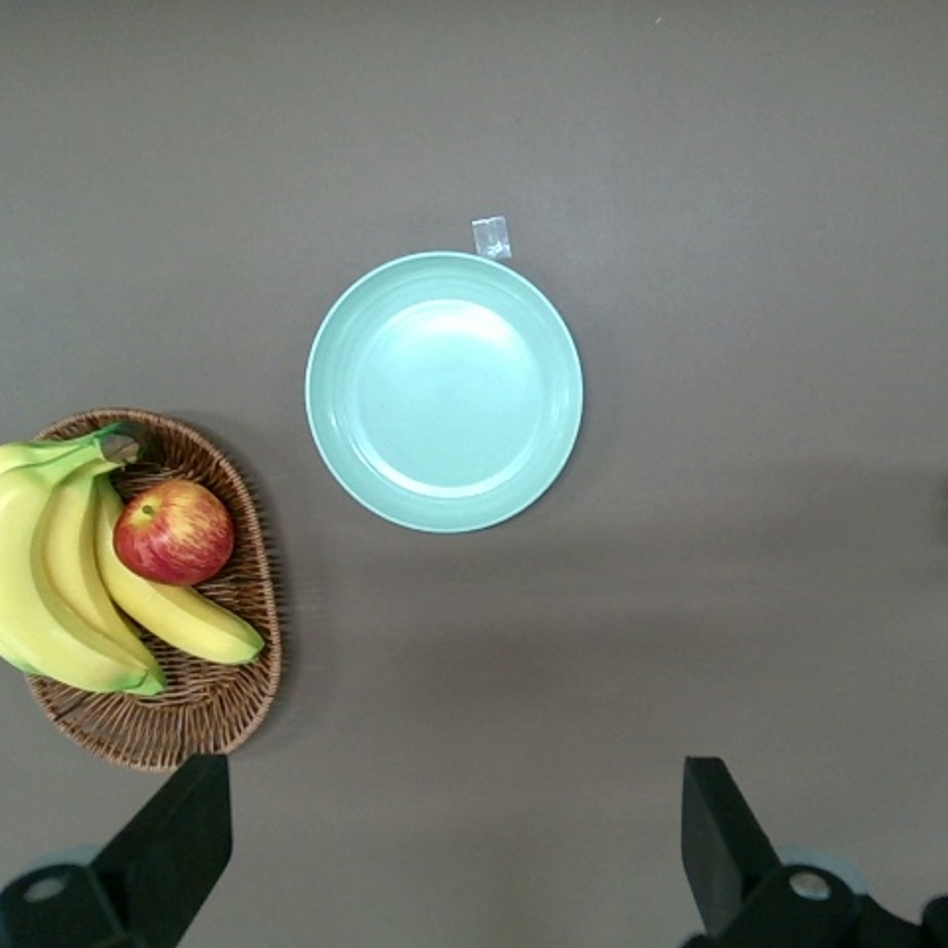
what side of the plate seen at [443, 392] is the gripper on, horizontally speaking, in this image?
right
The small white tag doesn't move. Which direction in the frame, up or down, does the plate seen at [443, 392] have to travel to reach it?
up
